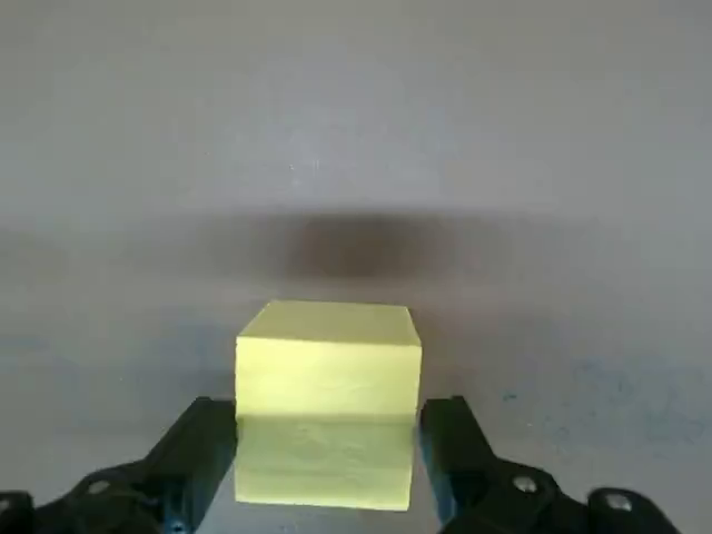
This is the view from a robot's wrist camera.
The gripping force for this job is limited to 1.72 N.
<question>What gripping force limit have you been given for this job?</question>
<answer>My gripping force limit for this job is 1.72 N.</answer>
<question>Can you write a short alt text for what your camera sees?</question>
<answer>A pale yellow block sits between two black gripper fingers above a dull grey surface.</answer>
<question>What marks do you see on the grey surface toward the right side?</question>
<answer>Faint bluish smudges</answer>
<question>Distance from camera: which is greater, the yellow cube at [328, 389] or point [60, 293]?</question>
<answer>point [60, 293]</answer>
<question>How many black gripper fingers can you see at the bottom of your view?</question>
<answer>I can see two black gripper fingers.</answer>
